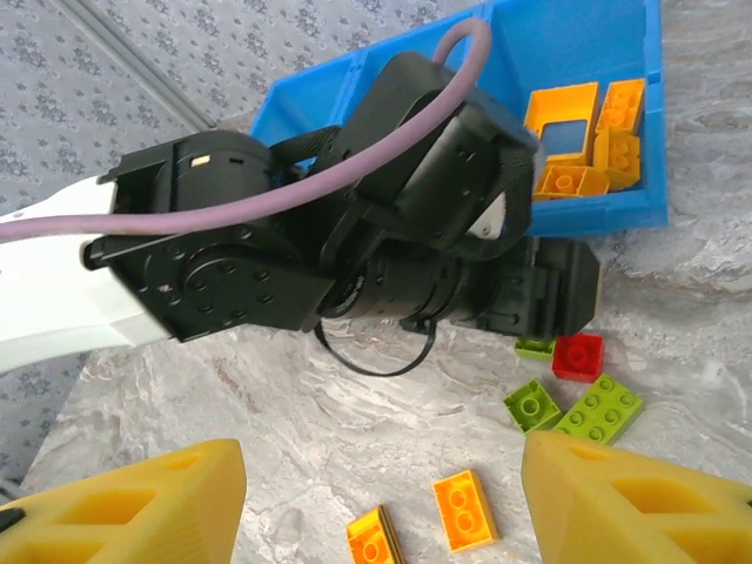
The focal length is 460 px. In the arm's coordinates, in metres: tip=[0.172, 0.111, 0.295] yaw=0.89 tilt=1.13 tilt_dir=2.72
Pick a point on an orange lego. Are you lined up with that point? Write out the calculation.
Orange lego: pixel (461, 498)
Going straight down, the gripper lands at: (597, 555)
Offset right in the image ≈ -0.081 m
Offset up in the image ≈ 0.040 m
Image right, in the arm's axes = (cos(yaw), sin(yaw)) = (cos(0.89), sin(0.89)) = (0.629, 0.777)
Image up, in the arm's axes = (-sin(yaw), cos(yaw)) = (-0.777, 0.629)
Move = offset right × image right + offset up × image up = -0.081 × (0.629, 0.777) + 0.040 × (-0.777, 0.629) = (-0.082, -0.038) m
Goal = tip + move = (0.172, 0.111) + (-0.082, -0.038) = (0.090, 0.073) m
Distance to move = √((-0.082)² + (-0.038)²) = 0.090 m
Lined up (within 0.02 m)? 0.090 ≥ 0.02, so no
